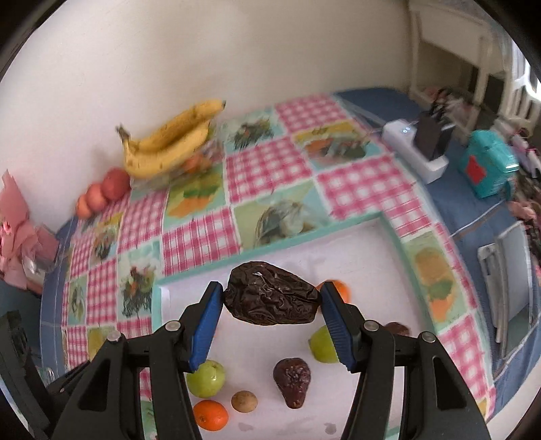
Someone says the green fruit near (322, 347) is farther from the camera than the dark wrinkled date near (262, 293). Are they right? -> yes
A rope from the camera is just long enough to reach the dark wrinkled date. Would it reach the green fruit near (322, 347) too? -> no
